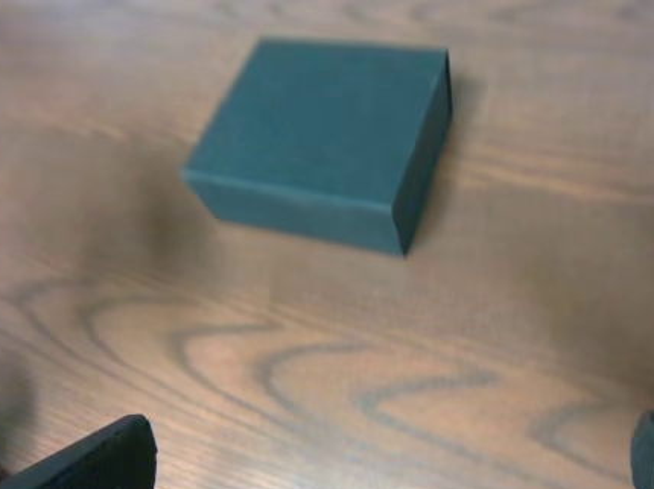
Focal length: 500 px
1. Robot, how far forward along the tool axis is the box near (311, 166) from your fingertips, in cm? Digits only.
34.0
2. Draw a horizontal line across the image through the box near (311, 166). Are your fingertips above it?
no
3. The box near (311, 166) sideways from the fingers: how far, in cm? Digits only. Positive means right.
-6.5
